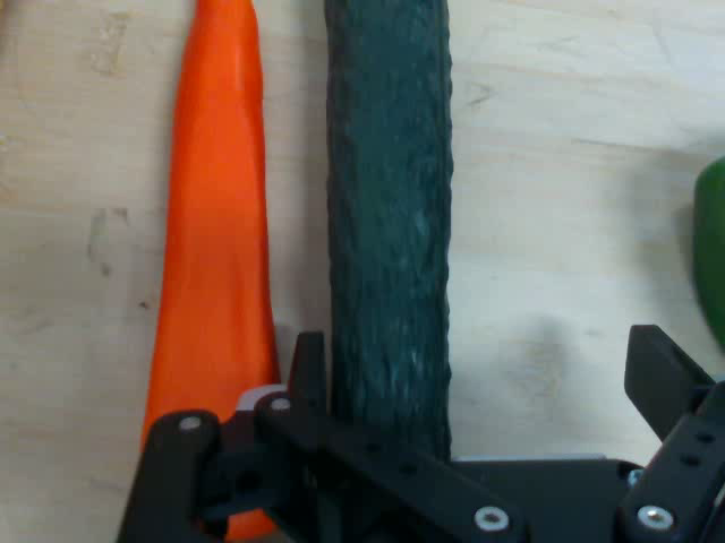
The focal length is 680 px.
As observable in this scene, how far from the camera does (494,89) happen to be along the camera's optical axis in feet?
0.793

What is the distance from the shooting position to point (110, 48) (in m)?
0.230

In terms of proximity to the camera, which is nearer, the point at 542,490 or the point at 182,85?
the point at 542,490

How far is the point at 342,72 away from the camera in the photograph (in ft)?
0.658

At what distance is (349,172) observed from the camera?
0.193 m

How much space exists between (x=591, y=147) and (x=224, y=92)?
126 mm

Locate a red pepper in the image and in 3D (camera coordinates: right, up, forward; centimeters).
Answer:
[216,260], at (-4.1, 0.3, 19.0)

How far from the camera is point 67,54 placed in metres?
0.228

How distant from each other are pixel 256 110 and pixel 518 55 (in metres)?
0.098

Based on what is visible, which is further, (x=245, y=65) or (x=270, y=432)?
(x=245, y=65)

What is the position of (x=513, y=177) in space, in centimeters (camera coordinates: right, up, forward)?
(5.2, 3.2, 23.5)

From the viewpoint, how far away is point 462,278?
0.741 feet

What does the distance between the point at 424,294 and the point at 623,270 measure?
3.37 inches

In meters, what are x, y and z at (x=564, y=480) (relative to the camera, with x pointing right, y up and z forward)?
(0.033, -0.034, 0.112)

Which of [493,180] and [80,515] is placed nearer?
[80,515]

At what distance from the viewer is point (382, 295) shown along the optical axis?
18.4cm

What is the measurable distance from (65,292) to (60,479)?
5.5 cm

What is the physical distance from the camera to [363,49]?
199mm
